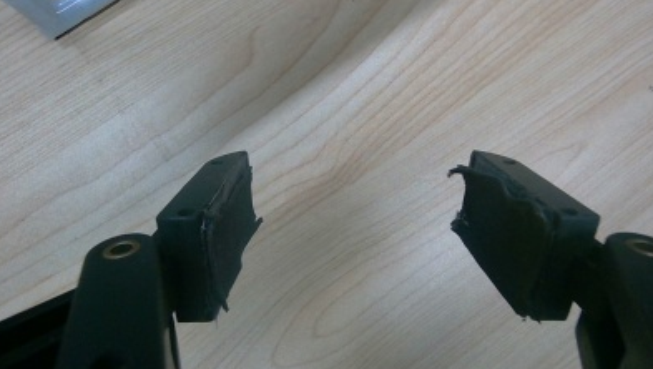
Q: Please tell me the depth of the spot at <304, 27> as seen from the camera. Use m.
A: 0.171 m
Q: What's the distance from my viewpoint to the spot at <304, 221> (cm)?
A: 16.1 cm
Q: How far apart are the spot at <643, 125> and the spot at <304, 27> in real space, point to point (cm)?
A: 17.0 cm
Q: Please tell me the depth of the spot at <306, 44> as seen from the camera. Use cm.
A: 17.0 cm
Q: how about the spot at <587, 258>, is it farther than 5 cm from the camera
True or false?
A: true
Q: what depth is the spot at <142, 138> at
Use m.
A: 0.163 m
